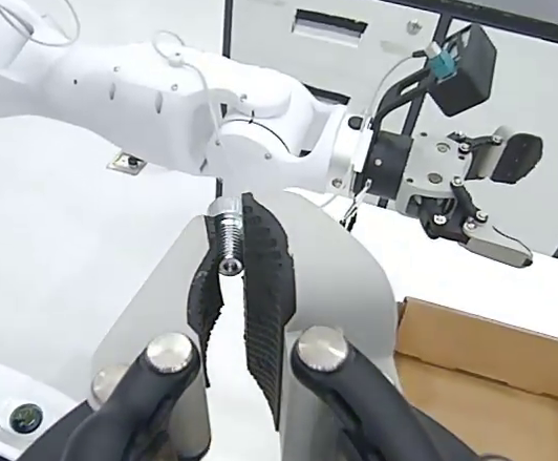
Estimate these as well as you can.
Which one is more in the foreground, the spot at pixel 87,180 or the grey cabinet at pixel 551,112?

the grey cabinet at pixel 551,112

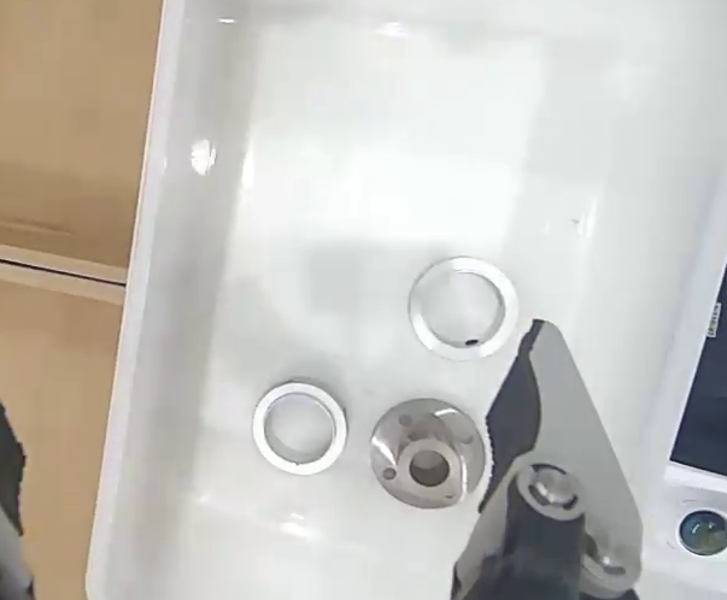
Which one is more in the foreground, the spot at pixel 311,263 or the spot at pixel 139,550?

the spot at pixel 139,550

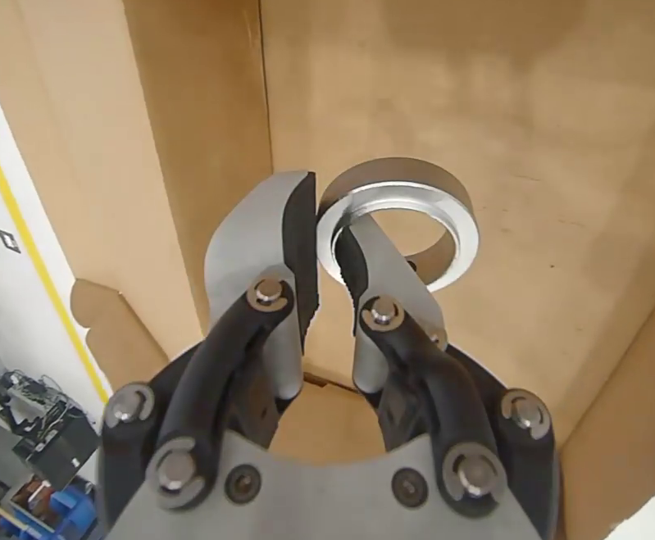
Which one is more in the foreground, the spot at pixel 125,475 or the spot at pixel 413,43?

the spot at pixel 125,475

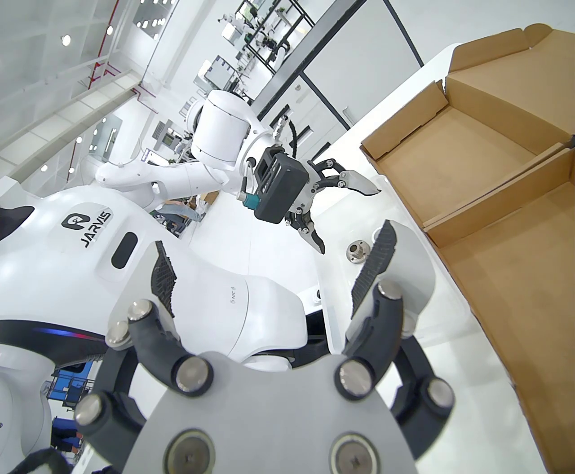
Which one is more in the foreground, the spot at pixel 364,401 or the spot at pixel 301,157?

the spot at pixel 364,401

